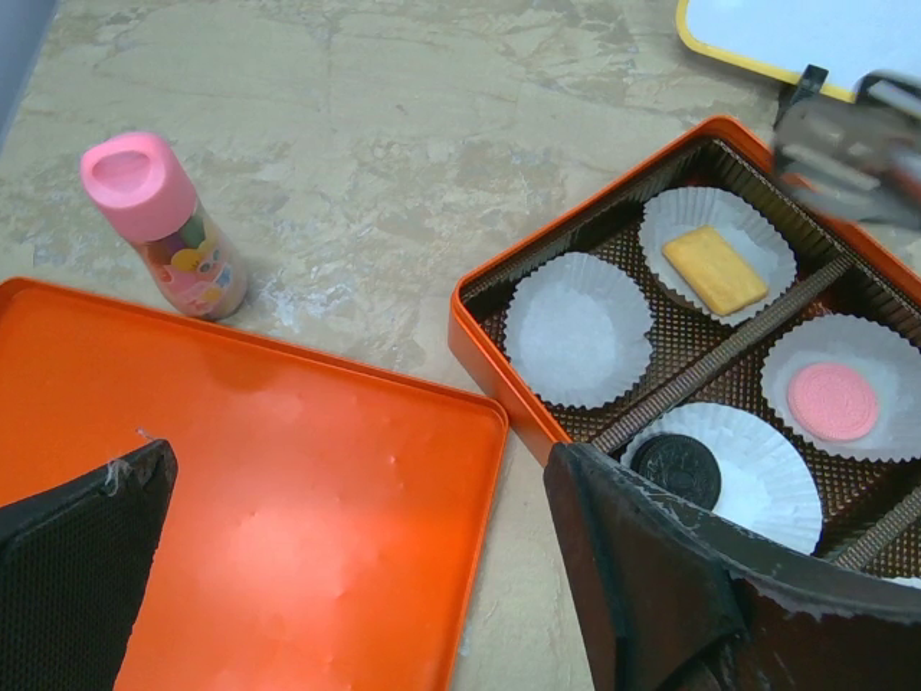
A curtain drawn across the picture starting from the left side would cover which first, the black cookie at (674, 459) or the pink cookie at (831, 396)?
The black cookie
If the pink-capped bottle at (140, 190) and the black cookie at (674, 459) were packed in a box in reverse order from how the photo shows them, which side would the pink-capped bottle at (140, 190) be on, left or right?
Right
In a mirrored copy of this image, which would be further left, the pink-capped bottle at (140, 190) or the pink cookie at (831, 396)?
The pink cookie
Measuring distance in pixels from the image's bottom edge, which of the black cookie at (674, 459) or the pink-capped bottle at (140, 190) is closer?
The black cookie
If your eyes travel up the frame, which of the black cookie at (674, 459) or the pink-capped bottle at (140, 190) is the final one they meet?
The pink-capped bottle
